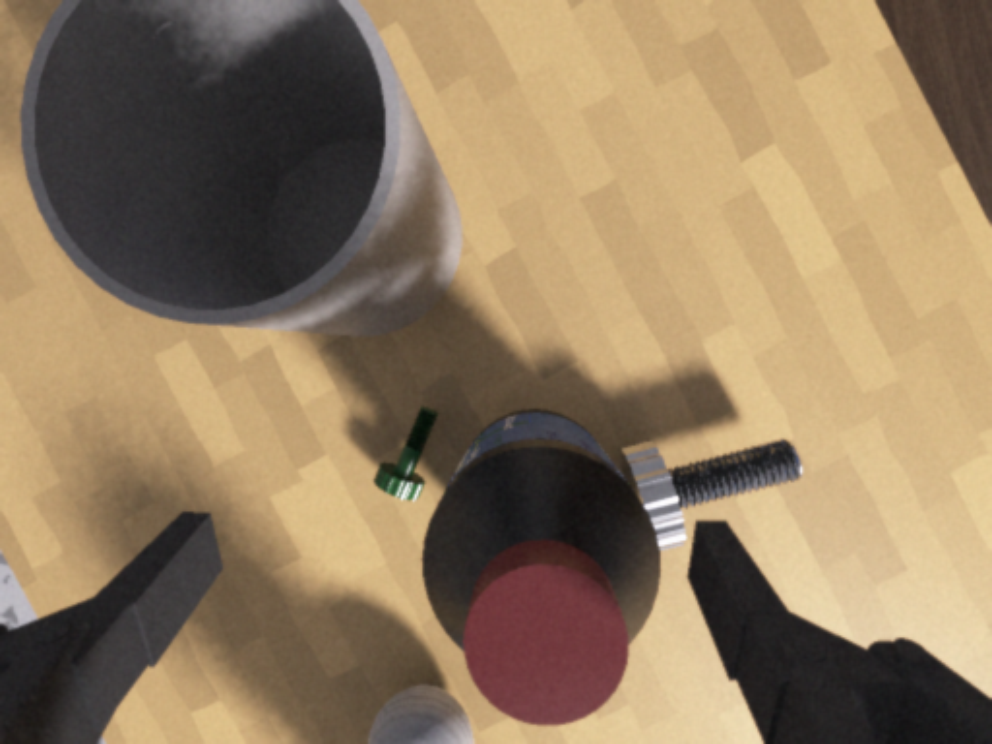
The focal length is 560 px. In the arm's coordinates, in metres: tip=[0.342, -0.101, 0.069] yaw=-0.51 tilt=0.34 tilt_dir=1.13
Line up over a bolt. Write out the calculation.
Bolt: pixel (403, 471)
Spot straight below the gripper: (454, 537)
Offset right in the picture: about -0.030 m
Offset up in the picture: about -0.003 m
Picture right, in the arm's axes = (cos(yaw), sin(yaw)) = (cos(-0.51), sin(-0.51)) = (0.873, -0.488)
Picture up, in the arm's axes = (-sin(yaw), cos(yaw)) = (0.488, 0.873)
Move = offset right * picture right + offset up * picture up = -0.030 * (0.873, -0.488) + (-0.003) * (0.488, 0.873) = (-0.028, 0.012) m
Goal = tip + move = (0.342, -0.101) + (-0.028, 0.012) = (0.314, -0.089) m
Distance to move = sqrt((-0.028)^2 + 0.012^2) = 0.030 m
Lined up before moving (within 0.02 m)? 0.030 >= 0.02, so no
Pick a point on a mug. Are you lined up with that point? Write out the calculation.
Mug: pixel (239, 163)
Spot straight below the gripper: (454, 537)
Offset right in the picture: about -0.082 m
Offset up in the picture: about 0.106 m
Picture right, in the arm's axes = (cos(yaw), sin(yaw)) = (cos(-0.51), sin(-0.51)) = (0.873, -0.488)
Picture up, in the arm's axes = (-sin(yaw), cos(yaw)) = (0.488, 0.873)
Move = offset right * picture right + offset up * picture up = -0.082 * (0.873, -0.488) + 0.106 * (0.488, 0.873) = (-0.020, 0.133) m
Goal = tip + move = (0.342, -0.101) + (-0.020, 0.133) = (0.322, 0.032) m
Distance to move = sqrt((-0.020)^2 + 0.133^2) = 0.134 m
Lined up (within 0.02 m)? 0.134 >= 0.02, so no
